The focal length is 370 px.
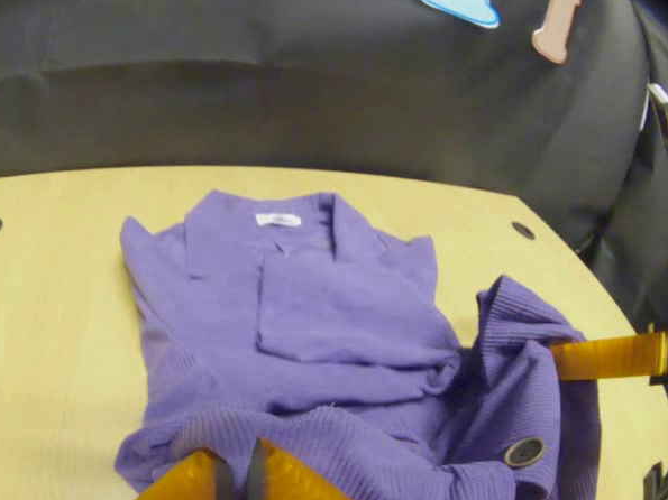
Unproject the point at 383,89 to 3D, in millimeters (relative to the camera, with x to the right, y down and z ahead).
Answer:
(93, -285, 514)

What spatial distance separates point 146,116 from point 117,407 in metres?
0.441

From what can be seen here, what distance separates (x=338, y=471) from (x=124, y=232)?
0.928ft

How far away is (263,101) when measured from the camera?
18.57 inches

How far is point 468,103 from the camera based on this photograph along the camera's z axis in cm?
57.5

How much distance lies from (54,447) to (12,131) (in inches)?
20.61

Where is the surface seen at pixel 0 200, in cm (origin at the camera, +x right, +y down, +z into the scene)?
(-46.5, -10.2, 34.7)

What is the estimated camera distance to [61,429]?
0.160 metres

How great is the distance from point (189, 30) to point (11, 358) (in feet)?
1.549

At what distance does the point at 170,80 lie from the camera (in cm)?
40.5

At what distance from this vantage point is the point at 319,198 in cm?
46.1

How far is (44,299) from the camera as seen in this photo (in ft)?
0.807

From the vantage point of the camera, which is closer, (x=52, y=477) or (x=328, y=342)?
(x=52, y=477)

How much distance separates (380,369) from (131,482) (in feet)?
0.653

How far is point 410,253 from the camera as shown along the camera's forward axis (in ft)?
1.373

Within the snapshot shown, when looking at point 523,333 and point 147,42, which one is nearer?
point 523,333

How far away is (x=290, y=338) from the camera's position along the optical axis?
0.861 feet

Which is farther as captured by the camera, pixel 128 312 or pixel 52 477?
pixel 128 312

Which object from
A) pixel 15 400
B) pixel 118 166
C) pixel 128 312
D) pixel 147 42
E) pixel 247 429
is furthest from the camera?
pixel 118 166

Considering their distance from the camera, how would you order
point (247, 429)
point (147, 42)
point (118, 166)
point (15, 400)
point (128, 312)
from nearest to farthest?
point (247, 429) < point (15, 400) < point (128, 312) < point (147, 42) < point (118, 166)

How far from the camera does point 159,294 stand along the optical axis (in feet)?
0.839

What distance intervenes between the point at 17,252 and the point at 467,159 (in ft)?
2.471

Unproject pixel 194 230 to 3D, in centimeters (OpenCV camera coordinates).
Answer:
(-14.3, -2.5, 35.3)
